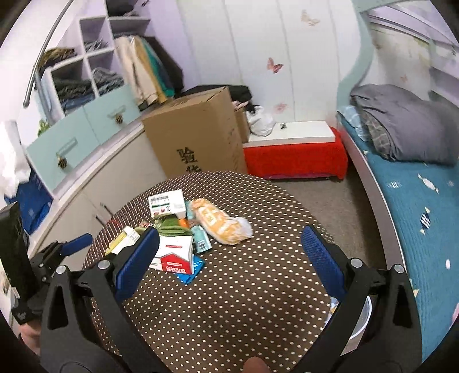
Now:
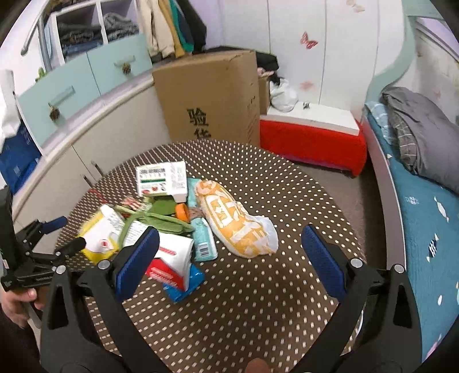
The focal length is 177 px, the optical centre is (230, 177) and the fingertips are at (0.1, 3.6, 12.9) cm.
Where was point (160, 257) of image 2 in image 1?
[172, 252]
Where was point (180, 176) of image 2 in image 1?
[179, 199]
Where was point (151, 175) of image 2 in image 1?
[159, 201]
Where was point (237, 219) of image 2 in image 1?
[220, 219]
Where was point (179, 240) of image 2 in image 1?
[183, 238]
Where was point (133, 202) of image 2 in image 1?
[147, 224]
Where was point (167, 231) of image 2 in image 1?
[174, 233]
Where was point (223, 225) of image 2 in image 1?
[211, 225]
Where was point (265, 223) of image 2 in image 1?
[242, 221]
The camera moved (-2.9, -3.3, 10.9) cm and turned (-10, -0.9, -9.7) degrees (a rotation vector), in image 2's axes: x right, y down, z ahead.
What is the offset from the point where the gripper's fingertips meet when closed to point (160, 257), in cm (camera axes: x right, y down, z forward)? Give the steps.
In image 1: (172, 252)
Lens distortion: noticeable, but triangulation still works here
Without the rotation = (172, 252) rotated by (10, 0.9, 9.7) degrees = (169, 208)
Disparity in y = 208 - 257 = -49 px
Pixels from centre = 208 - 177 = 31 px
Depth = (focal length * move down - pixels from centre * move ahead) / disparity = (177 * (-3.3) - 31 * 10.9) / (-49) = (-584.1 - 337.9) / (-49) = -922 / (-49) = 18.8 cm
Right of the camera ≈ -8.5 cm
Down from the camera ≈ 9.8 cm
From the fingertips = (right, down, depth) - fingertips = (-8.5, 9.8, 18.8) - (0.1, 3.6, 12.9) = (-8.6, 6.2, 5.9) cm
Would closing now pinch that exact spot? no
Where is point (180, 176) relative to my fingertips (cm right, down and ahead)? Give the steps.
In image 1: (179, 199)
Lens distortion: too large to triangulate
Depth by eye ≈ 25.5 cm
Right of the camera ≈ -7.5 cm
Down from the camera ≈ -0.2 cm
From the fingertips = (right, down, depth) - fingertips = (-7.5, -0.2, 25.5) - (0.1, 3.6, 12.9) = (-7.6, -3.8, 12.6) cm
Would closing now pinch that exact spot? no
